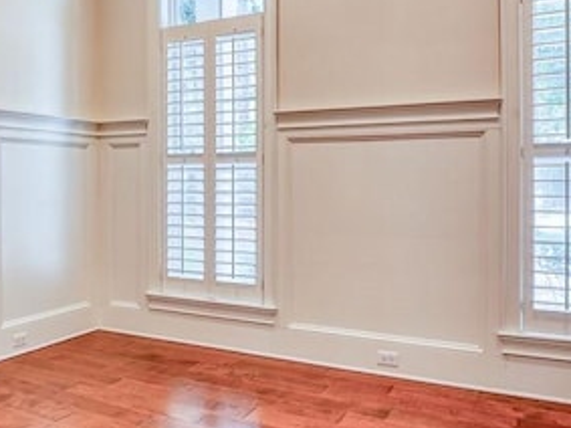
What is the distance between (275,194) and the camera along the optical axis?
3.95m

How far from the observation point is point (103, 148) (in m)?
4.48

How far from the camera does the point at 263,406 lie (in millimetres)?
3148

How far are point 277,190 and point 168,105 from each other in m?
0.99

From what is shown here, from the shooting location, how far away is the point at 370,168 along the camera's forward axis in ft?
12.3

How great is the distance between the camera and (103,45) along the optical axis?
4.43m

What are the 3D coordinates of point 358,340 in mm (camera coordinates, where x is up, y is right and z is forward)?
(-723, 392, 3810)

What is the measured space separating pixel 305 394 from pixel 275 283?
31.8 inches

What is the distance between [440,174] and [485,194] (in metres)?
0.24

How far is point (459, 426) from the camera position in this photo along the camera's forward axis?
120 inches

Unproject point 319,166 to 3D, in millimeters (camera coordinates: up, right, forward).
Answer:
(291, 187, 3861)

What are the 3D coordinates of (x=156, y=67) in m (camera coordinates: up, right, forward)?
(1.02, -0.90, 4.22)

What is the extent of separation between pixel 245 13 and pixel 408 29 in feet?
3.43

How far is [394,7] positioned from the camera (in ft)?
11.9

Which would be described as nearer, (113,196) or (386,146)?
(386,146)

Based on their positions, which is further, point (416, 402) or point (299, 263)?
point (299, 263)

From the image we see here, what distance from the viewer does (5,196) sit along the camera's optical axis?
367cm

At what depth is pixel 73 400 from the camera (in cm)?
307

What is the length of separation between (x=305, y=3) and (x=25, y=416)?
2797mm

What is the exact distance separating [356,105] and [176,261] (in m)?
1.58
